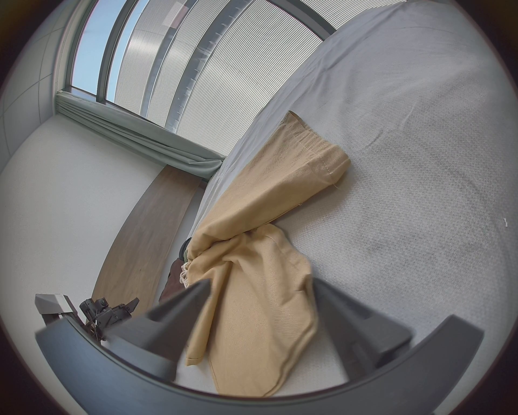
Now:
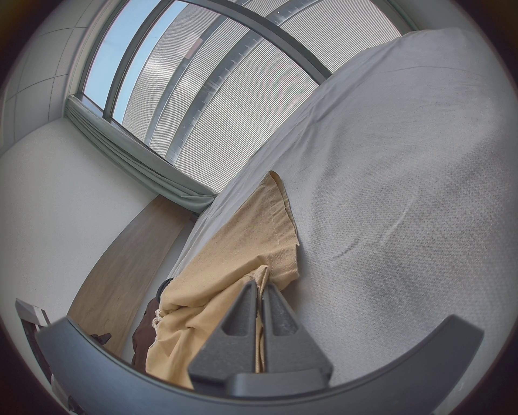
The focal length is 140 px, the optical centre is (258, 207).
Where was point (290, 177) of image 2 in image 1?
[310, 113]
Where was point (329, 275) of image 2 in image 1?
[365, 158]
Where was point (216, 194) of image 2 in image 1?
[224, 157]
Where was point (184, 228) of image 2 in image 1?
[195, 194]
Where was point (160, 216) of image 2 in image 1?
[170, 186]
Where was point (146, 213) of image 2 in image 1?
[156, 184]
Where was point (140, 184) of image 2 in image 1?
[146, 159]
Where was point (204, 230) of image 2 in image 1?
[220, 187]
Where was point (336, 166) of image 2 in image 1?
[353, 95]
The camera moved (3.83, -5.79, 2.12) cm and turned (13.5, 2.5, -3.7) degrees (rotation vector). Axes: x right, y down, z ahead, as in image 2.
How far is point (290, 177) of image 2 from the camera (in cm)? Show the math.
In image 1: (310, 113)
Lens distortion: too large to triangulate
Depth ≈ 23.1 cm
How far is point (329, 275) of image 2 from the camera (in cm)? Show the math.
In image 1: (365, 158)
Lens distortion: too large to triangulate
Depth ≈ 8.4 cm
